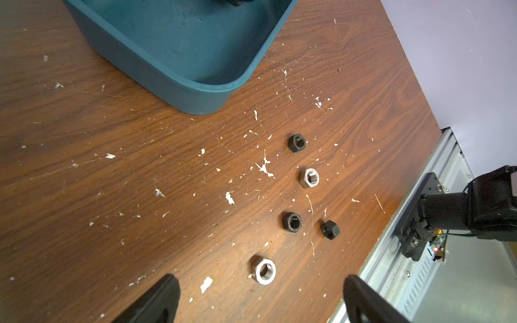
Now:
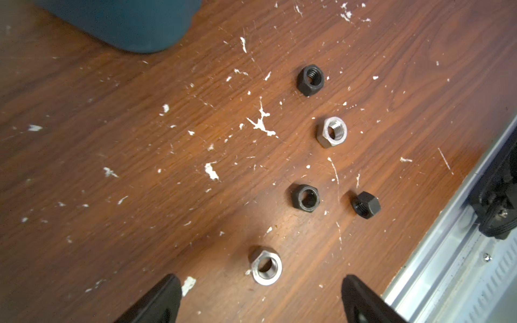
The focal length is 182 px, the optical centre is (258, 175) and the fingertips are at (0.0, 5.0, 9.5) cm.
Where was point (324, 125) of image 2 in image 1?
[305, 173]
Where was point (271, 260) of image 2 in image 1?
[268, 266]
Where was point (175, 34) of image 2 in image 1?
[217, 107]
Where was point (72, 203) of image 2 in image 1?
[128, 213]
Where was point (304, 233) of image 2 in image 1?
[289, 248]
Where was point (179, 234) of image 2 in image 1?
[203, 243]
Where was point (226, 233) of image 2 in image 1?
[237, 244]
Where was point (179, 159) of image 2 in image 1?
[208, 187]
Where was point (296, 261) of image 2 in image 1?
[283, 269]
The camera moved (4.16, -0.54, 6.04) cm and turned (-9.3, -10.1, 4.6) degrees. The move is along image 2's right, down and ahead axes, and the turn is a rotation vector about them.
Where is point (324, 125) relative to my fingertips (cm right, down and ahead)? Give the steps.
Same point in image 1: (305, 173)
Lens distortion: small
Corrected for the turn = (305, 173) rotated by (9.3, 10.1, -4.6) degrees = (341, 136)
Disparity in x = 341 - 324 = 17 px
Pixels from centre = 341 - 258 = 83 px
Depth = (focal length * move right - pixels from centre * move ahead) / disparity = (182 * 4.16 - 83 * 6.04) / 17 = (757.12 - 501.32) / 17 = 255.8 / 17 = 15.0 cm
Right of the camera ~ 5.4 cm
Down from the camera ~ -3.9 cm
From the fingertips = (right, down, depth) - fingertips = (5.4, -3.9, 15.0) - (0.0, 5.0, 9.5) = (5.4, -8.9, 5.5) cm
Between the fingers? no
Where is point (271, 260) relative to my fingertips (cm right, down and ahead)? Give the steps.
Same point in image 1: (268, 266)
Lens distortion: small
Corrected for the turn = (268, 266) rotated by (9.3, 10.1, -4.6) degrees = (305, 231)
Disparity in x = 305 - 271 = 34 px
Pixels from centre = 305 - 258 = 47 px
Depth = (focal length * move right - pixels from centre * move ahead) / disparity = (182 * 4.16 - 47 * 6.04) / 34 = (757.12 - 283.88) / 34 = 473.24 / 34 = 13.9 cm
Right of the camera ~ 1.0 cm
Down from the camera ~ 6.0 cm
From the fingertips = (right, down, depth) - fingertips = (1.0, 6.0, 13.9) - (0.0, 5.0, 9.5) = (1.0, 1.0, 4.4) cm
Between the fingers? no
